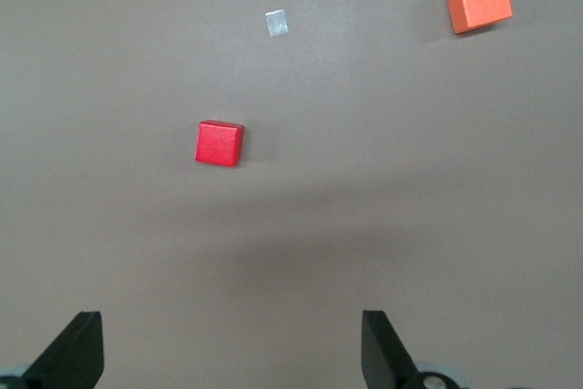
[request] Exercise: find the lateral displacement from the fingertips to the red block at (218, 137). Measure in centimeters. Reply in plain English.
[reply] Compared with the fingertips, the red block at (218, 137) sits off to the side by 4.2cm left.
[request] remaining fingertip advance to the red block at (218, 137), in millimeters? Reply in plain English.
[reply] Ignoring sideways offset, the red block at (218, 137) is ahead of the fingertips along the gripper's pointing direction by 375mm.
